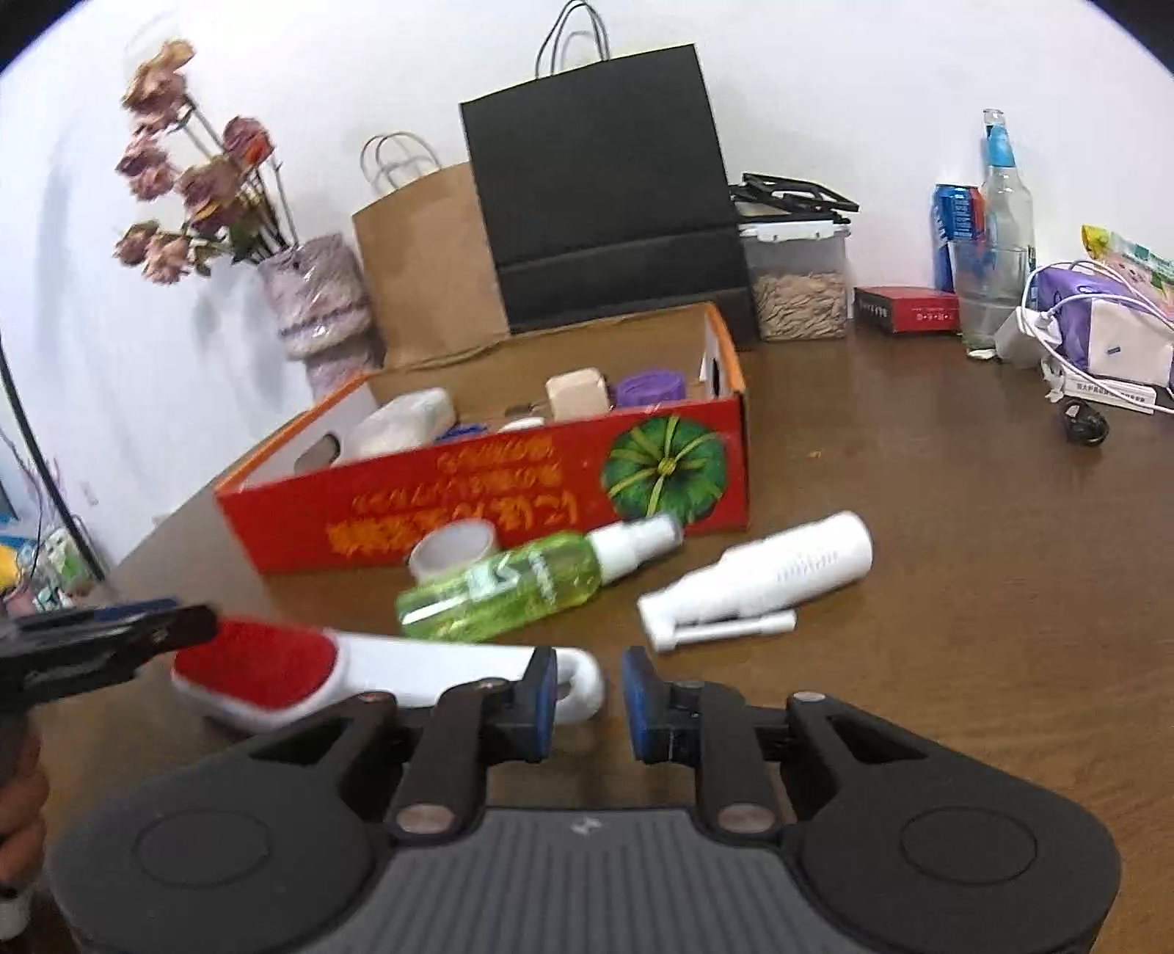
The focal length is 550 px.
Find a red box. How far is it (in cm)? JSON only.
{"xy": [902, 310], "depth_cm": 45.3}
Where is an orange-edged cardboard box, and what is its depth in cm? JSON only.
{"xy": [621, 465], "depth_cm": 24.9}
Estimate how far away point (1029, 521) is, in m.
0.21
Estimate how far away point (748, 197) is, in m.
0.44
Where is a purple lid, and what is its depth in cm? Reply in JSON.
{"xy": [642, 389], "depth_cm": 40.2}
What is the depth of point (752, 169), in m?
0.50
